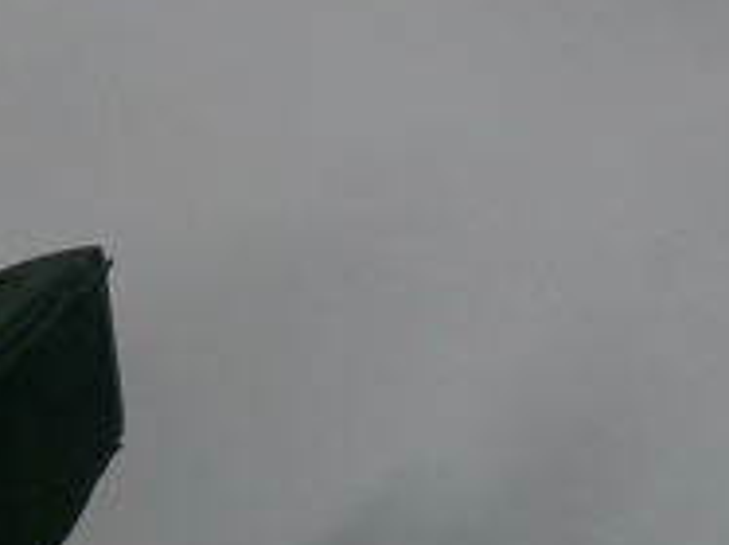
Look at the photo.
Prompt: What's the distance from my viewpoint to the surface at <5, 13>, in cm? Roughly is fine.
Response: 25 cm

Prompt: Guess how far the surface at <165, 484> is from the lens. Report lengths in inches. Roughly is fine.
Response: 6 in

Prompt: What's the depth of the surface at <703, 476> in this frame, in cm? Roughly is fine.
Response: 15 cm

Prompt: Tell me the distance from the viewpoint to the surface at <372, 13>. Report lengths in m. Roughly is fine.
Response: 0.26 m

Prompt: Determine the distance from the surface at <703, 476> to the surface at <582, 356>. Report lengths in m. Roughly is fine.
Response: 0.03 m

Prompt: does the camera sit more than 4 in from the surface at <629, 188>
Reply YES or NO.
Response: YES

